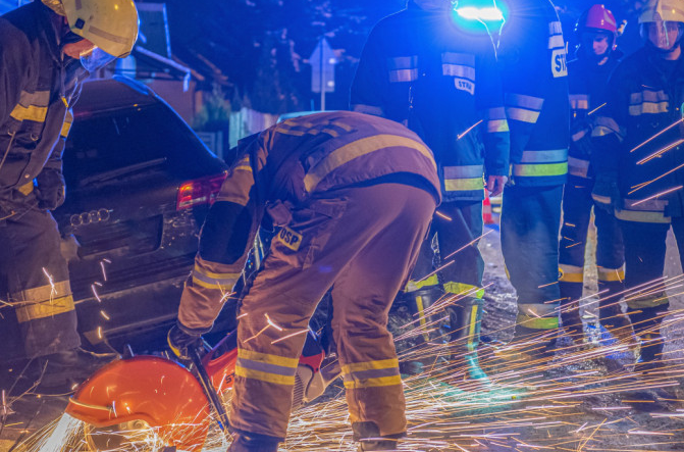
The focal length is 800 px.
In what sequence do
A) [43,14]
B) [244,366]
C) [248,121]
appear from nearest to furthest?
[244,366] → [43,14] → [248,121]

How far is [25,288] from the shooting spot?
151 inches

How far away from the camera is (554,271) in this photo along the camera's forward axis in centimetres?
499

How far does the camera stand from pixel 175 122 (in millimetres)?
4722

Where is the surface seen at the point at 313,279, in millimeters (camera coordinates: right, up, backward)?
(-107, -200, -3026)

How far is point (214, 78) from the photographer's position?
36195 mm

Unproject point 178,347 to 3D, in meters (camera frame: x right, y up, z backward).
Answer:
(-0.64, -0.48, -3.19)

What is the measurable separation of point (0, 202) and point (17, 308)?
1.68ft

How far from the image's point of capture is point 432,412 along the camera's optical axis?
4.05m

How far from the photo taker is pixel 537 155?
4935mm

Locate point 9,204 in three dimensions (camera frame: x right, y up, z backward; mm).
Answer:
(-1547, 101, -3782)

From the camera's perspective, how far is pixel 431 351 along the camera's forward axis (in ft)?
16.0

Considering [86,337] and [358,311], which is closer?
[358,311]

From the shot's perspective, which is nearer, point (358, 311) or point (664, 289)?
point (358, 311)

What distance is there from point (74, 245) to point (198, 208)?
66 centimetres

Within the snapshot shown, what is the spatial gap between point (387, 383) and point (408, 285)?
158cm

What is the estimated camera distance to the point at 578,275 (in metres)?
5.50

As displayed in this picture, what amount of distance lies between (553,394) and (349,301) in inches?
71.6

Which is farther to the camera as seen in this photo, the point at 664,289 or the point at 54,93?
the point at 664,289

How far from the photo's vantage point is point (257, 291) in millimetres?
3080

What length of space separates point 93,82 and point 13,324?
1713 mm

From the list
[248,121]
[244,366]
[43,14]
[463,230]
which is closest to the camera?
[244,366]

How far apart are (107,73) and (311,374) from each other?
607 inches
